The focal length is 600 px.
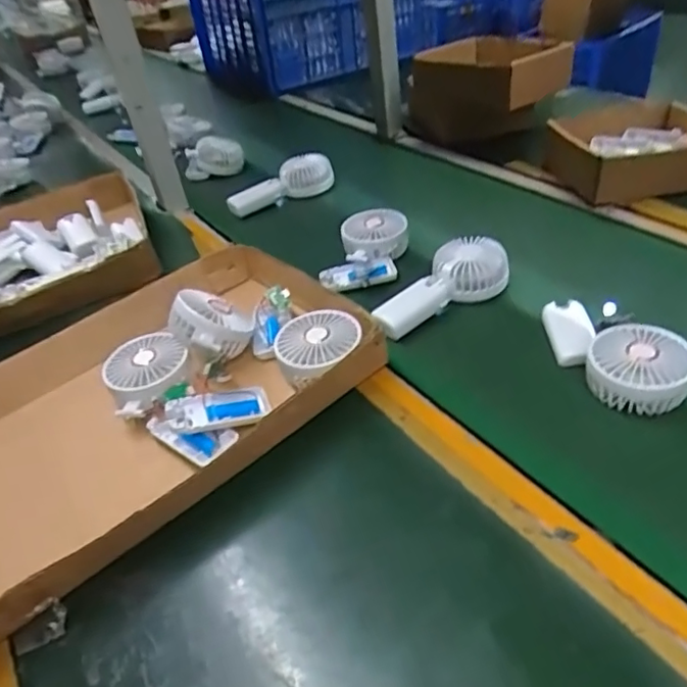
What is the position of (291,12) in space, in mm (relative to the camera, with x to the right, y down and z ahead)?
(-127, -807, 1469)

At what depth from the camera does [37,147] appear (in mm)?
1540

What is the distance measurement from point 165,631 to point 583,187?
2.438ft

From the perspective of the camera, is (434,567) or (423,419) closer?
(434,567)

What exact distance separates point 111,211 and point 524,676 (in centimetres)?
95.7

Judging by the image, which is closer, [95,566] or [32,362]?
[95,566]

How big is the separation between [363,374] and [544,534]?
0.221 meters

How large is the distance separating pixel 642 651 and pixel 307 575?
0.750 ft

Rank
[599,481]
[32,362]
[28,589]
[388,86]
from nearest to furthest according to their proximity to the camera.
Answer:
1. [28,589]
2. [599,481]
3. [32,362]
4. [388,86]

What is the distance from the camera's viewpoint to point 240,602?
438mm

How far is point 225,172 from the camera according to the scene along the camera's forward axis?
3.725ft

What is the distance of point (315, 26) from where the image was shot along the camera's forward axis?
1441 millimetres

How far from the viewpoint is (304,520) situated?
0.486 meters

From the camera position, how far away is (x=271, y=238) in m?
1.067

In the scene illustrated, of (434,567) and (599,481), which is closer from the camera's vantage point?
(434,567)

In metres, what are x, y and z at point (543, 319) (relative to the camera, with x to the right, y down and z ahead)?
(0.216, -0.026, 0.644)

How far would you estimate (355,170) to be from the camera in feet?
3.583

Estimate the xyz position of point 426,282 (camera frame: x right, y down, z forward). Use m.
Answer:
(0.096, -0.071, 0.697)

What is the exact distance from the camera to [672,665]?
14.16 inches

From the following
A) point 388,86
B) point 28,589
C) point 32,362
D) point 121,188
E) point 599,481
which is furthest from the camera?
point 388,86

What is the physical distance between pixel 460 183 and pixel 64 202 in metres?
0.664

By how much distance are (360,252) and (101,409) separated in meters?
0.370

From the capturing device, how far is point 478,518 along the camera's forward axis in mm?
460
